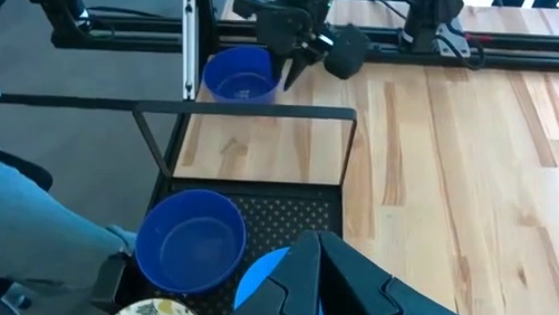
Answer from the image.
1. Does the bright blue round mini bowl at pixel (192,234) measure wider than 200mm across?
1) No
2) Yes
1
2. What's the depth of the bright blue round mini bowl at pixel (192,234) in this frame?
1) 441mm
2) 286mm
1
